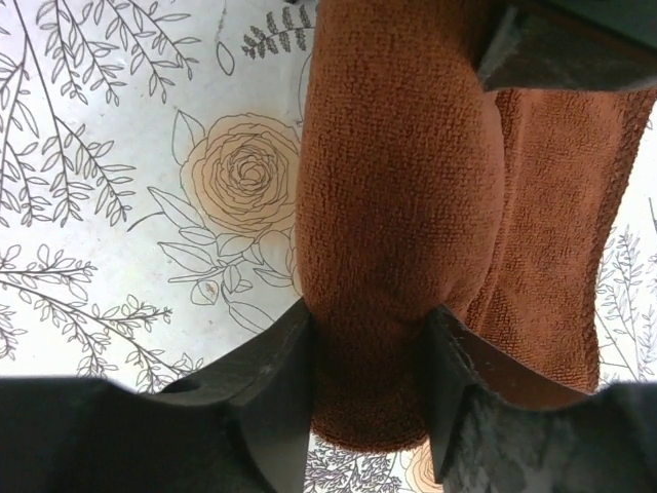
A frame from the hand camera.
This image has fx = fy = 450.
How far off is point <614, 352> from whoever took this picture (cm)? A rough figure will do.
20
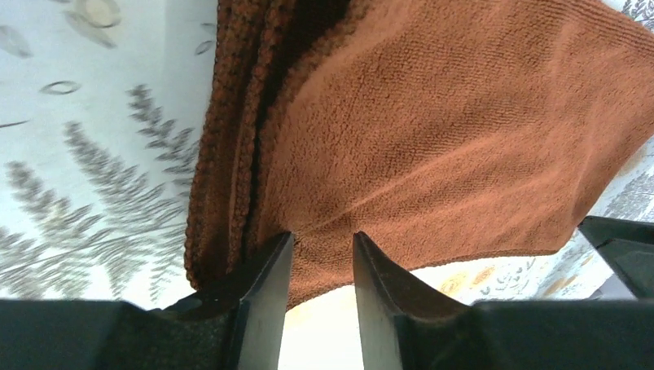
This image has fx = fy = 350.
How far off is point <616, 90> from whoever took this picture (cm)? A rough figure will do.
20
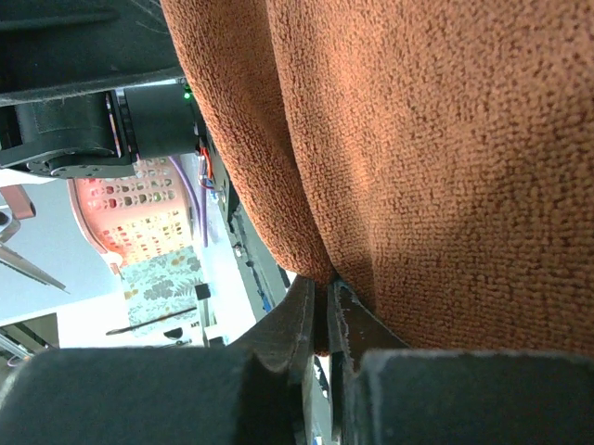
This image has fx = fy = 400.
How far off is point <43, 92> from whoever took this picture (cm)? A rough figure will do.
15
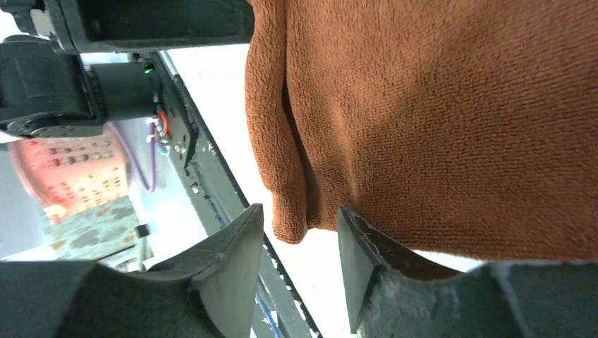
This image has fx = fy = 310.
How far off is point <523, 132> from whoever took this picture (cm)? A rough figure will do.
9
